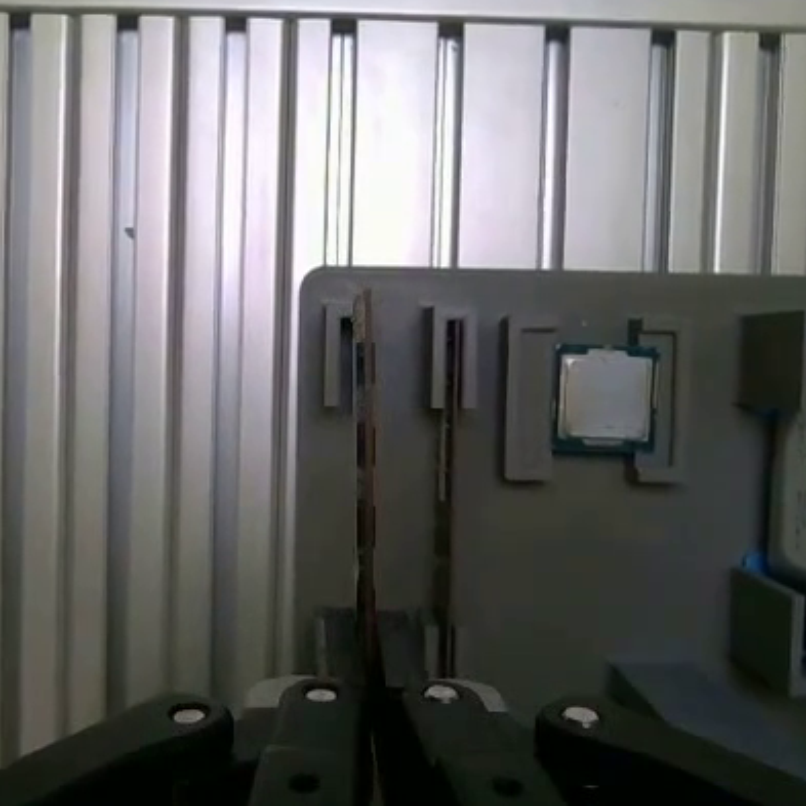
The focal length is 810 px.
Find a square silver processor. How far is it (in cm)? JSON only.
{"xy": [606, 384], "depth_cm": 28.1}
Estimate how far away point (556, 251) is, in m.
0.30
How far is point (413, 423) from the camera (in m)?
0.29
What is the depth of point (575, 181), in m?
0.30
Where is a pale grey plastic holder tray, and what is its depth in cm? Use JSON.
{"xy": [593, 560], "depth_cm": 29.5}
